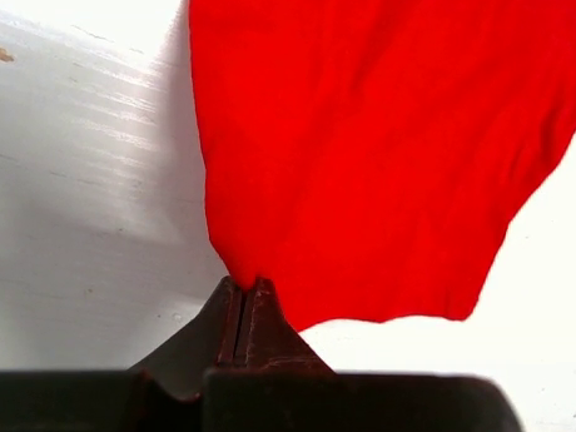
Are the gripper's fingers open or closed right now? The gripper's fingers look closed, with their tips together.
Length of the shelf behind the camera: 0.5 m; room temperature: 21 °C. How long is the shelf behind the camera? The shelf behind the camera is 0.5 m long.
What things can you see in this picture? I can see a piece of fabric, a pale surface beneath it, and the dark gripper at the bottom edge.
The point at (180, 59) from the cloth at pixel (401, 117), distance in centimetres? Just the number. 8.1
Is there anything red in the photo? Yes, there is something bright red in the photo.
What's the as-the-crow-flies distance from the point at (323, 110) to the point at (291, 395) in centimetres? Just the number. 14.5
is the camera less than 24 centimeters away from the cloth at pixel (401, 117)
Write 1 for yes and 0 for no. 1
